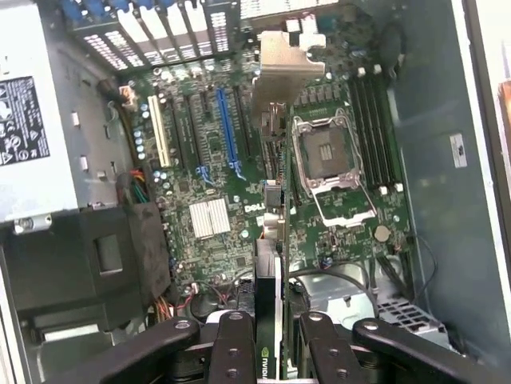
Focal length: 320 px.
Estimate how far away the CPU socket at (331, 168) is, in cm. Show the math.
Real span ≈ 8.0 cm
Opposite edges: (300, 177), (361, 160)
Apparent span = √((361 - 300)² + (177 - 160)²) = 63 px
Distance = focal length · real span / apparent span = 320 · 8.0 / 63 = 40.6 cm
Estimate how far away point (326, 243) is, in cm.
39.4
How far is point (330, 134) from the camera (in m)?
0.394
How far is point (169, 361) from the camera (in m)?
0.091
